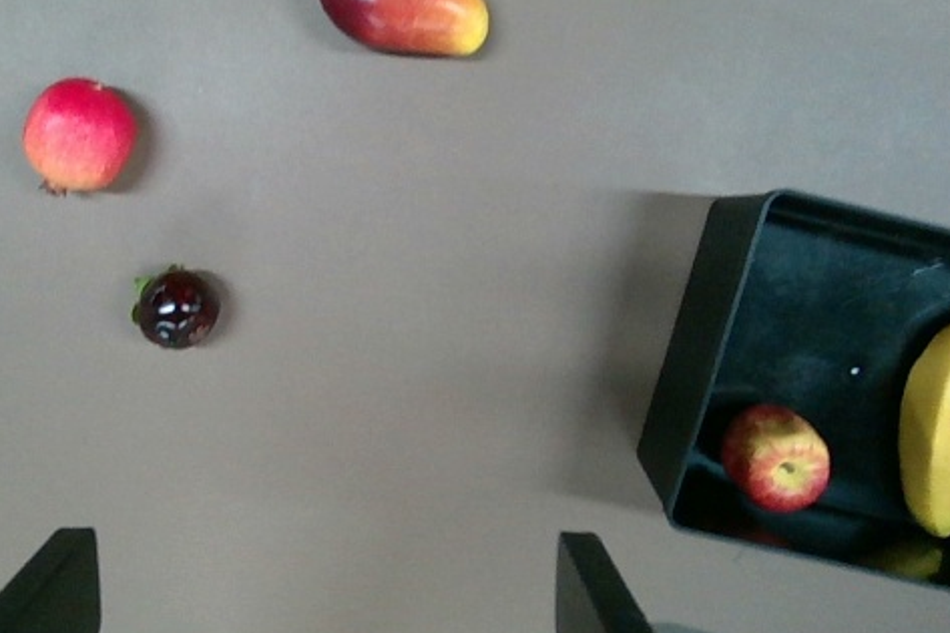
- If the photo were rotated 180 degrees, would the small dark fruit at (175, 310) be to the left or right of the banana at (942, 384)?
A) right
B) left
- A
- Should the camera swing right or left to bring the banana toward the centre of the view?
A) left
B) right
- B
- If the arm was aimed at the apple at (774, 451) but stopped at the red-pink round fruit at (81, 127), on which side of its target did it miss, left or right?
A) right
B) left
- B
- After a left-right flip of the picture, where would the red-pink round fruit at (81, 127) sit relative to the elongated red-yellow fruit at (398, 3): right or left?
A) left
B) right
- B
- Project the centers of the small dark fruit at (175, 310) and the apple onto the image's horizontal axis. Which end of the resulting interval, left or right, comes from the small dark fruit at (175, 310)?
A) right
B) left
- B
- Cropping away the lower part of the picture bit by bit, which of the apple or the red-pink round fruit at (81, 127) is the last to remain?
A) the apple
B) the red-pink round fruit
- B
